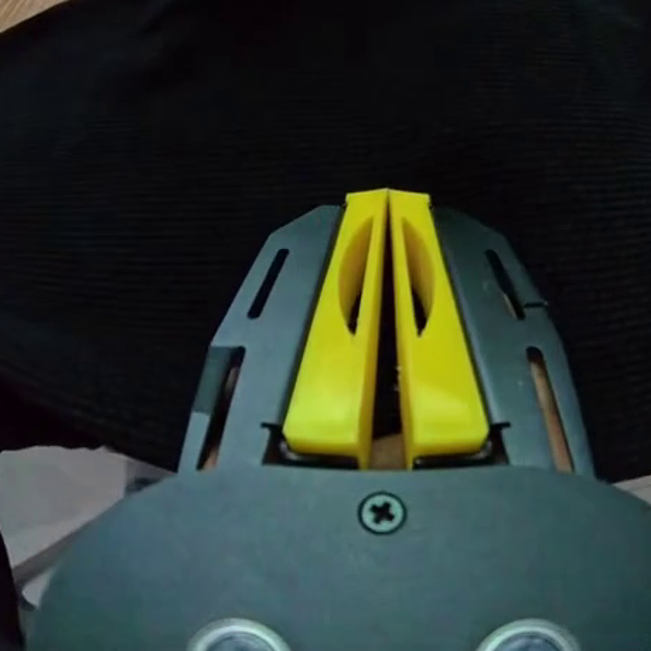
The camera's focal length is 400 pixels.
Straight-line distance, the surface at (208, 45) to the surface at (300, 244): 7.8 inches.
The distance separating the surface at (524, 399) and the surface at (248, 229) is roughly 5.8 inches.
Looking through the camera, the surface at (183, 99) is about 8.0 inches away.
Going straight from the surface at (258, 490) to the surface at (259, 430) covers 0.6 inches.
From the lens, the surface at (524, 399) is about 2.6 inches away.
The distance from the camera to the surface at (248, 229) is 7.2 inches.
